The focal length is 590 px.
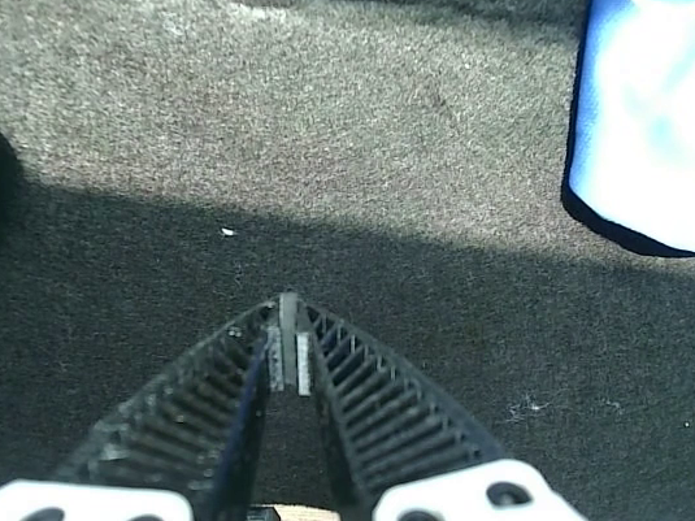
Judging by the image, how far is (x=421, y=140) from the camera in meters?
0.183

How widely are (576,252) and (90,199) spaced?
0.161 metres

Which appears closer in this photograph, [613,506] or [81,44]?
[81,44]

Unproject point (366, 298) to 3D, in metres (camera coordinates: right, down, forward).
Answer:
(0.007, 0.013, 0.206)

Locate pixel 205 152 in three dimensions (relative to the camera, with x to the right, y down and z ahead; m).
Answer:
(-0.044, -0.034, 0.183)

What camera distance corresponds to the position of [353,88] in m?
0.176

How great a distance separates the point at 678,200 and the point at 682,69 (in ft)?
0.132

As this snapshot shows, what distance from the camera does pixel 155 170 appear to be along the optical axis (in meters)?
0.185

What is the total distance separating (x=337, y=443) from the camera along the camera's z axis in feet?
0.314

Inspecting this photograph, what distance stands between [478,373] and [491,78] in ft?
0.348

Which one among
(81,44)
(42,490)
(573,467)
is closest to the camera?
(42,490)

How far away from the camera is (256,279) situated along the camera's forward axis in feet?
0.662

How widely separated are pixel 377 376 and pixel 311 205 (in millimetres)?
96

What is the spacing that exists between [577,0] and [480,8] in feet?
0.092

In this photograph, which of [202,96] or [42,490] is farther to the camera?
[202,96]

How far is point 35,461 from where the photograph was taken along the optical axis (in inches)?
9.07

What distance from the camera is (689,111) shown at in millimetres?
170

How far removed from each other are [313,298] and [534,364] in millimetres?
85

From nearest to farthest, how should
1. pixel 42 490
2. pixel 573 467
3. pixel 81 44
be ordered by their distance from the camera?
pixel 42 490 < pixel 81 44 < pixel 573 467

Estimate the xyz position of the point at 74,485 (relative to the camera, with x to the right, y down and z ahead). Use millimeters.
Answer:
(-36, 29, 79)

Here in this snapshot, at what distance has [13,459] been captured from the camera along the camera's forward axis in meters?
0.230

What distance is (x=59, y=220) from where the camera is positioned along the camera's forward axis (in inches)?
7.51

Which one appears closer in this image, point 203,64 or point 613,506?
point 203,64
